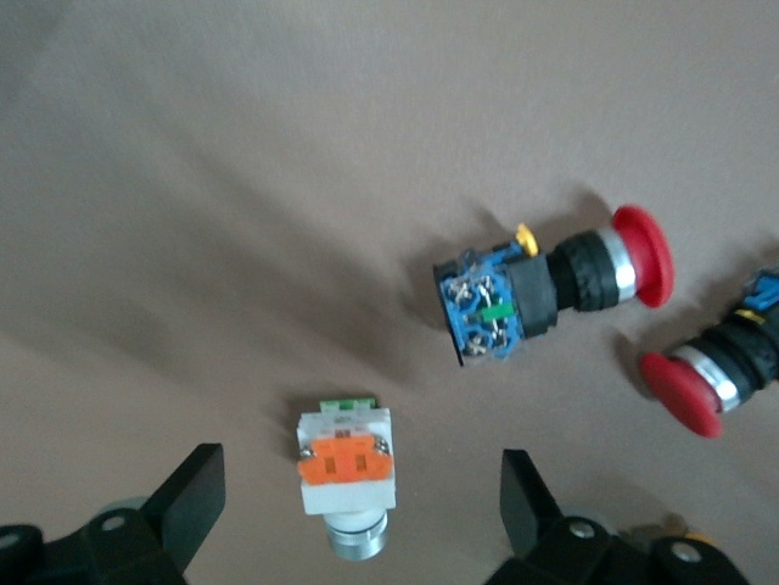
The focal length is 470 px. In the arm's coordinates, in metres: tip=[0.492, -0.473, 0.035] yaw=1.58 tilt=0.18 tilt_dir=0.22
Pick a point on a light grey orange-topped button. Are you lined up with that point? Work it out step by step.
Light grey orange-topped button: at (347, 468)
Where the gripper would land: (364, 457)
Error right in the image ≈ -0.006 m
Error up in the image ≈ -0.004 m
Image right, in the arm's axes = (cos(yaw), sin(yaw)) = (cos(1.58), sin(1.58)) = (-0.009, 1.000)
Image up, in the arm's axes = (-sin(yaw), cos(yaw)) = (-1.000, -0.009)
Move = error right × image right + error up × image up = -0.006 × (-0.009, 1.000) + (-0.004) × (-1.000, -0.009) = (0.004, -0.006) m
Goal = tip + move = (0.492, -0.473) + (0.004, -0.006) = (0.496, -0.479) m
Distance to move = √(0.004² + (-0.006)²) = 0.007 m
Lined up (within 0.02 m)? 0.007 < 0.02, so yes
